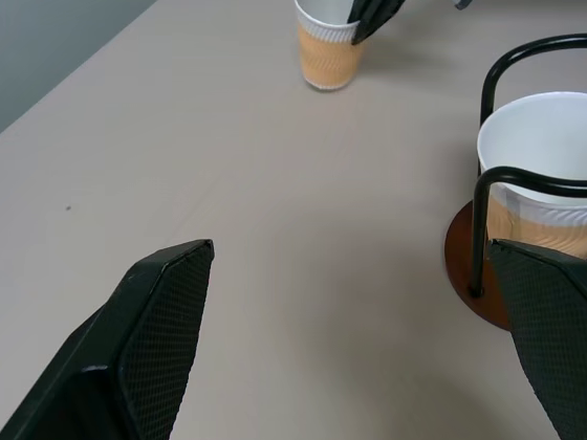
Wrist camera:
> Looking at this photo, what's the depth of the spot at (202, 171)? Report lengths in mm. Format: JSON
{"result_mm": 410}
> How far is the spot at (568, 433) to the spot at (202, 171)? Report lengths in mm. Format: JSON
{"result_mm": 376}
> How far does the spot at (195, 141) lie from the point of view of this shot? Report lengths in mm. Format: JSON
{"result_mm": 439}
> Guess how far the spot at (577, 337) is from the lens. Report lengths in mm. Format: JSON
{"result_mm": 69}
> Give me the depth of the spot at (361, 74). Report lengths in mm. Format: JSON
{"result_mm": 414}
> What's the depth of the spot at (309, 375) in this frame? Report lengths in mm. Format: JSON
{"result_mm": 264}
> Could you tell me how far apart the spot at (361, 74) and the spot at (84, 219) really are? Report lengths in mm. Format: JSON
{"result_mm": 310}
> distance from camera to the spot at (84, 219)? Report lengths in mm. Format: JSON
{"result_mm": 411}
